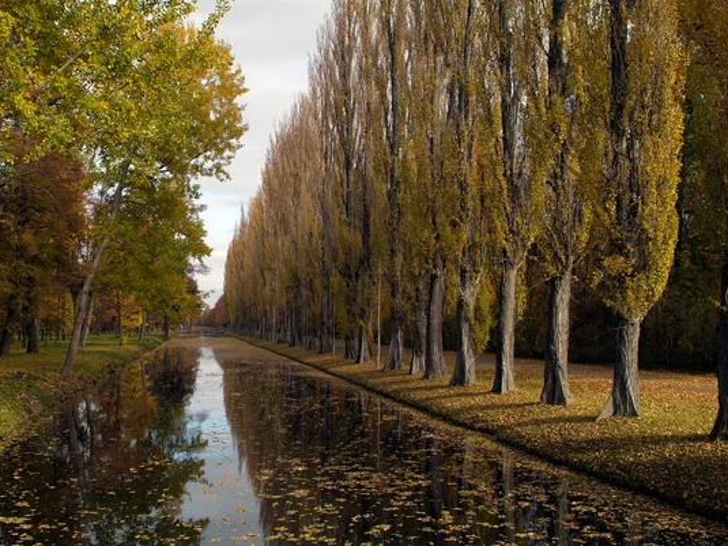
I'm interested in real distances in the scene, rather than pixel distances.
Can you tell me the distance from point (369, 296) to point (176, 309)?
798 inches

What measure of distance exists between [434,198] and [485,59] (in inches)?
193

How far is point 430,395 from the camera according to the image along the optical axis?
18457 millimetres

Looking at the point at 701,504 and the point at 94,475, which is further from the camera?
the point at 94,475

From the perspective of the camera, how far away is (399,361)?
26072mm

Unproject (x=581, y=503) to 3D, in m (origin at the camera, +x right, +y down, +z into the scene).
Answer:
(2.88, 3.05, 8.32)

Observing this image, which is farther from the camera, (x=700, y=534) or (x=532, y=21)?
(x=532, y=21)

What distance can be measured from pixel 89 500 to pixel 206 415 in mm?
8148

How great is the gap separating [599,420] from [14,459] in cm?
1080

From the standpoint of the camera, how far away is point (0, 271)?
23976 mm

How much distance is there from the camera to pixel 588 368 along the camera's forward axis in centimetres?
2704

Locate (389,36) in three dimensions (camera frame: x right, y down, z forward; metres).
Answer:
(1.08, -9.94, 26.19)

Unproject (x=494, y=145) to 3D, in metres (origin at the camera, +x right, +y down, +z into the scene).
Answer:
(3.54, -3.47, 16.99)

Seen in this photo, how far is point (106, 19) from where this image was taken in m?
11.1

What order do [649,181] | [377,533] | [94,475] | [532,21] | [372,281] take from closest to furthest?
[377,533] < [94,475] < [649,181] < [532,21] < [372,281]

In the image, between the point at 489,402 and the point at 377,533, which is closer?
the point at 377,533

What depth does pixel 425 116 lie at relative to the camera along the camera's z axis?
22.3 meters

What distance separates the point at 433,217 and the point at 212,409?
9.38 m

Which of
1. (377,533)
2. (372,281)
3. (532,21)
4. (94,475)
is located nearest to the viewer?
(377,533)

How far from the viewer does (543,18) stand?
15.4 metres

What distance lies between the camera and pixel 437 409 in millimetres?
16549

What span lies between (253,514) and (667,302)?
878 inches

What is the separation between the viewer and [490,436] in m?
13.3
